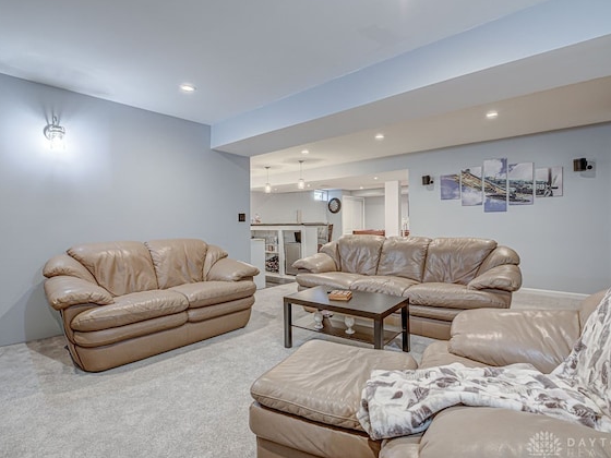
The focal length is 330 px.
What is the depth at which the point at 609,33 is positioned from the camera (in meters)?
1.92

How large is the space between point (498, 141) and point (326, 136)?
305cm

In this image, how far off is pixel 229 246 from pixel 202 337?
6.47ft

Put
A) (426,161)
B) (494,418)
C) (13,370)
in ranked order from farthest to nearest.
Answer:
1. (426,161)
2. (13,370)
3. (494,418)

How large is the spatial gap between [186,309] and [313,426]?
6.52 feet

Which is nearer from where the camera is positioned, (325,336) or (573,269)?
(325,336)

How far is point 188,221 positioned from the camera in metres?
4.36

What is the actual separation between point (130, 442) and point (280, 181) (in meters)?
7.38

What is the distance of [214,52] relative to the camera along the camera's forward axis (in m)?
2.70

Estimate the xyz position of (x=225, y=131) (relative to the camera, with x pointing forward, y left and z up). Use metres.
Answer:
(4.39, 1.07, 1.30)

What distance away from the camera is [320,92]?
131 inches

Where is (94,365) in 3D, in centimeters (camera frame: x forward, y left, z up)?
(239, 154, -100)

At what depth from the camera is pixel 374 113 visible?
10.5 feet

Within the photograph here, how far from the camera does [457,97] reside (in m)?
2.83

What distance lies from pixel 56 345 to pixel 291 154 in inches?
174

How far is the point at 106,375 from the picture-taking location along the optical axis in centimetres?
238

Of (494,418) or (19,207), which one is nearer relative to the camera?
(494,418)

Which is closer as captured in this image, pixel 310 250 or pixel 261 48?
pixel 261 48

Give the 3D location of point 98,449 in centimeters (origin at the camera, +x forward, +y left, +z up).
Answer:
(158, 100, -107)

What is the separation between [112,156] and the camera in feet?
12.1

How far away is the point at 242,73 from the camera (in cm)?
306

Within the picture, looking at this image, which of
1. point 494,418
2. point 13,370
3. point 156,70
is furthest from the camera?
point 156,70

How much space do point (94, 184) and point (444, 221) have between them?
17.2ft
